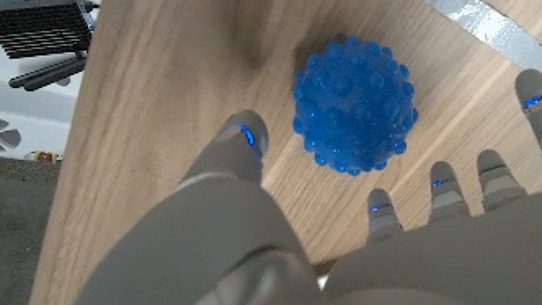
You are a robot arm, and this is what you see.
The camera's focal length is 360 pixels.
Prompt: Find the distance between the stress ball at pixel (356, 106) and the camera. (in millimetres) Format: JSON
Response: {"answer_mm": 151}

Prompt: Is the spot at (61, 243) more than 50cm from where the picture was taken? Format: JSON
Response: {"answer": false}

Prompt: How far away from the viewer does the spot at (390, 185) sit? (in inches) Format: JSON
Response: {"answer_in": 10.9}

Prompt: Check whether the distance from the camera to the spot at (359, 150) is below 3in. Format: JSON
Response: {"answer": false}

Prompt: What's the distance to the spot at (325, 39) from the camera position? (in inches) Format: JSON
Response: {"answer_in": 7.3}

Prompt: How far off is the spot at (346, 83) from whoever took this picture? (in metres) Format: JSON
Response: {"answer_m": 0.151}

